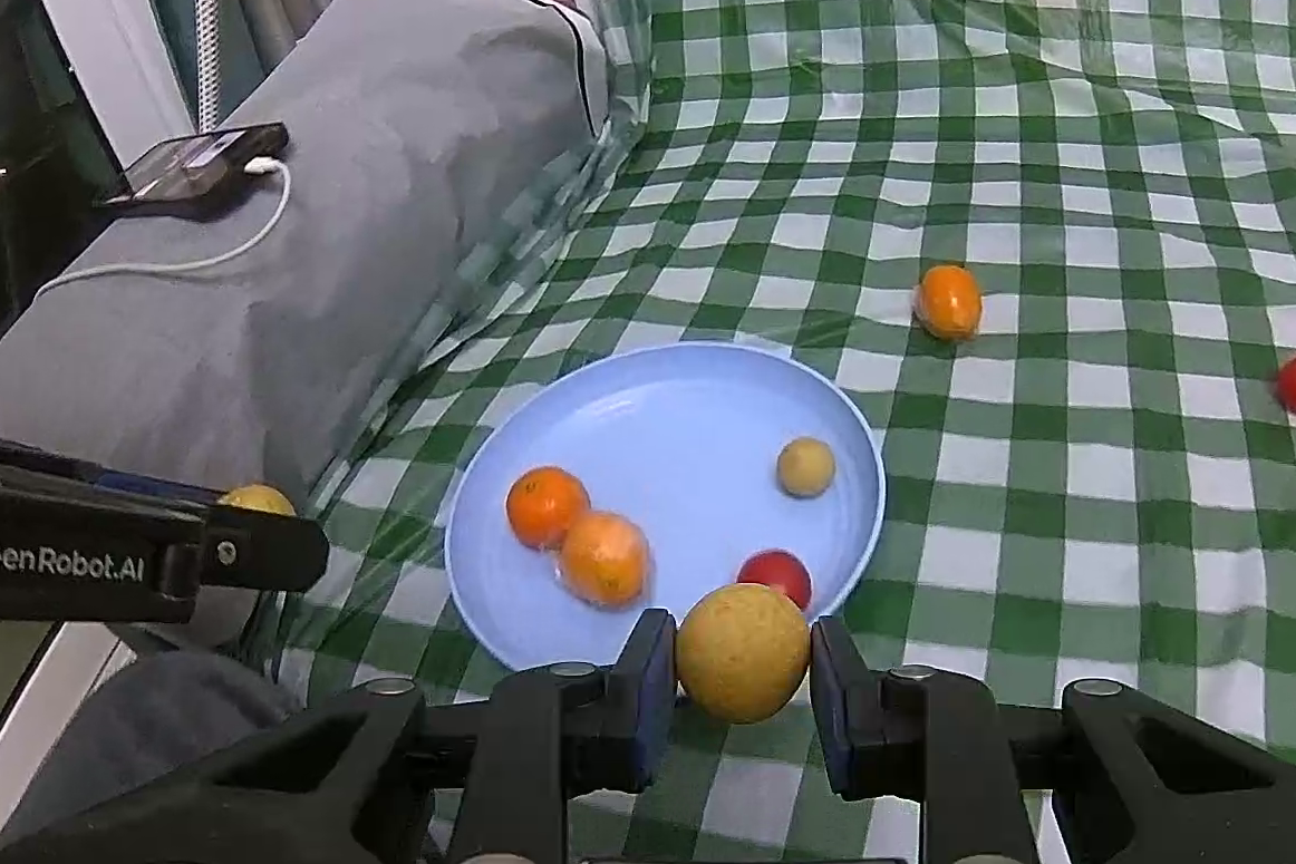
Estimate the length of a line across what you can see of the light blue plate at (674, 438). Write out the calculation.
Real size ≈ 19.9 cm
Opposite edges: (445, 546), (876, 450)
Apparent size = sqrt((876 - 445)^2 + (546 - 450)^2) = 442 px
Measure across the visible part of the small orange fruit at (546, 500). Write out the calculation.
Real size ≈ 3.8 cm
Opposite edges: (518, 537), (568, 473)
Apparent size = sqrt((568 - 518)^2 + (537 - 473)^2) = 81 px
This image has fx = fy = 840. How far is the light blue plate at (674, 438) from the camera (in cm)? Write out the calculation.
Distance from the camera = focal length * real size / apparent size = 840 * 19.9 / 442 = 37.8 cm
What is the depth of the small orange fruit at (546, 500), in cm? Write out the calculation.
Distance from the camera = focal length * real size / apparent size = 840 * 3.8 / 81 = 39.4 cm
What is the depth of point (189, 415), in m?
0.336
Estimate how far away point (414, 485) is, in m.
0.407
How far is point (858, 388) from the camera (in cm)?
43.1
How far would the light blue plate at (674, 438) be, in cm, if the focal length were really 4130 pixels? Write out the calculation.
Distance from the camera = focal length * real size / apparent size = 4130 * 19.9 / 442 = 185.9 cm
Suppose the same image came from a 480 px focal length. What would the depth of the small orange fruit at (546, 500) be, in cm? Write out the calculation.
Distance from the camera = focal length * real size / apparent size = 480 * 3.8 / 81 = 22.5 cm
